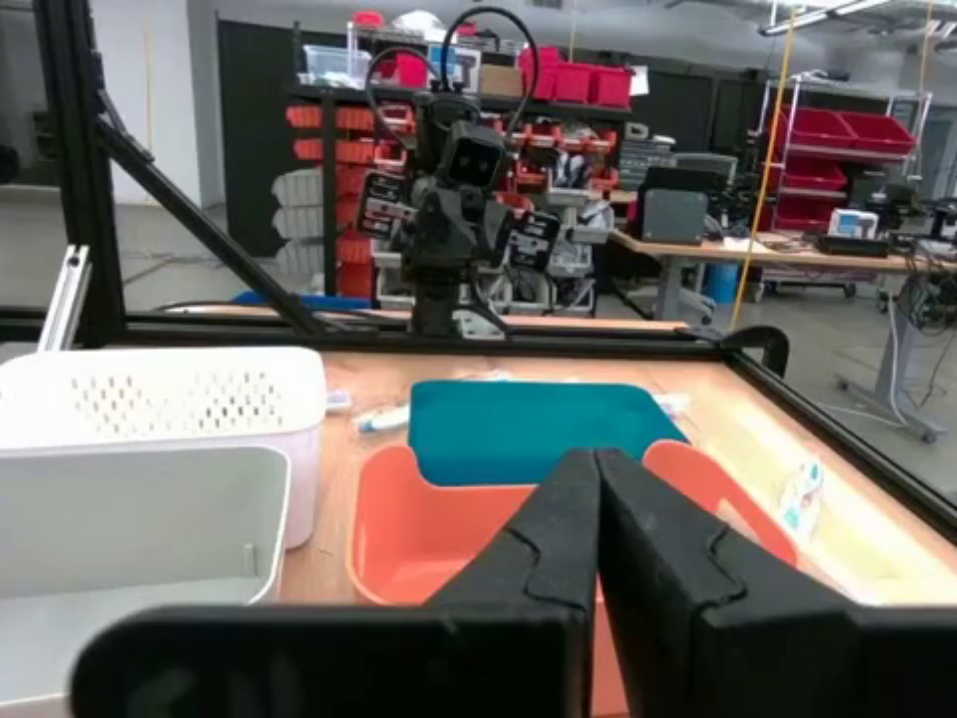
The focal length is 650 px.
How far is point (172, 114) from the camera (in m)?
4.730
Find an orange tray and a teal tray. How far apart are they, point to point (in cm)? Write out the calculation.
Orange tray: pixel (425, 525), depth ≈ 38.0 cm
Teal tray: pixel (495, 429), depth ≈ 50.9 cm
Gap across the image ≈ 5.6 cm
Depth gap = 50.9 - 38.0 = 12.9 cm
Total distance = √(gap across the image² + depth gap²) = √(5.6² + 12.9²) = 14.1 cm
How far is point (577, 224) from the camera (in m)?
2.358
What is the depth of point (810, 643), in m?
0.038
